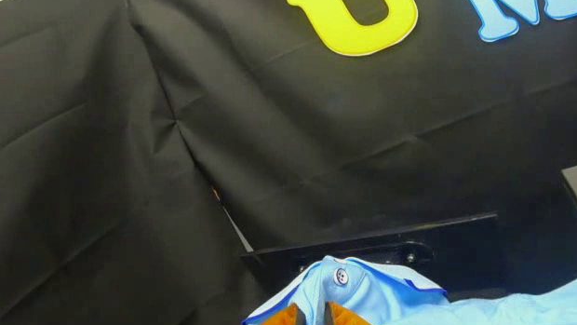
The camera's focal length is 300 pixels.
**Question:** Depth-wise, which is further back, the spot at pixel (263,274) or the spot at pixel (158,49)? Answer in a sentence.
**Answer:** It would be the spot at pixel (158,49).

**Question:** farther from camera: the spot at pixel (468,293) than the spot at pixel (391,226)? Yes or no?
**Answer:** no

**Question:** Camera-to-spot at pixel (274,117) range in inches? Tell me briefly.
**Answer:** Approximately 33.5in.

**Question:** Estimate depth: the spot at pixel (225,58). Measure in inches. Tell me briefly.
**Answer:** 33.1in from the camera.

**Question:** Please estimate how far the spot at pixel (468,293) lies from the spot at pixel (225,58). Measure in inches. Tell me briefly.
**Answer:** Roughly 34.1in.

